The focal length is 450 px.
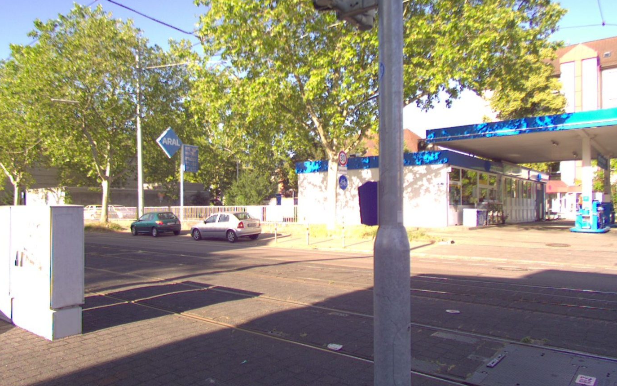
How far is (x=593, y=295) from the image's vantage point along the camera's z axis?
23.8 feet

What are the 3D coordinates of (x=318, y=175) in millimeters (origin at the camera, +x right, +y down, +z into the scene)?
(598, -1084, 28184)

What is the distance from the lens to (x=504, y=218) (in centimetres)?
2799

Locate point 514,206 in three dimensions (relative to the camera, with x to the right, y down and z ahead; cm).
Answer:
(1489, 102, 3399)

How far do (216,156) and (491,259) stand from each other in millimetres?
44949

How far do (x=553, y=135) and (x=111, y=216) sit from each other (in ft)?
102

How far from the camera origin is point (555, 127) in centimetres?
2046

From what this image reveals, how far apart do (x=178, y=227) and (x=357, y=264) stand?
54.9 feet

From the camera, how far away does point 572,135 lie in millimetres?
22675

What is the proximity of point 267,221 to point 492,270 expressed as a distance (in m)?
21.3

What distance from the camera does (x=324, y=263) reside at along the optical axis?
11507 mm

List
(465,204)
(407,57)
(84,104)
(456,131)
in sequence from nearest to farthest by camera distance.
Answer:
(407,57) < (456,131) < (465,204) < (84,104)

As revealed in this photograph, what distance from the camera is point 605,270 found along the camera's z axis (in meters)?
11.2

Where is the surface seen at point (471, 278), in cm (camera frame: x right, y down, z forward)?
(308, 159, 877)

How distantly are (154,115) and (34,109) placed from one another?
25.8 ft

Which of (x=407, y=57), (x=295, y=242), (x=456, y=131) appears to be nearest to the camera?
(x=407, y=57)

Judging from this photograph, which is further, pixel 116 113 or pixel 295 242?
pixel 116 113

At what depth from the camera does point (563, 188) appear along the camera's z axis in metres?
50.3

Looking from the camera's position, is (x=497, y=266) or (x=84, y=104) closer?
(x=497, y=266)

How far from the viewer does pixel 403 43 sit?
6.38 ft

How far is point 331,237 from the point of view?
21089 mm

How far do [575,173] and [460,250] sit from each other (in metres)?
43.9

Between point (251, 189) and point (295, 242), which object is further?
point (251, 189)
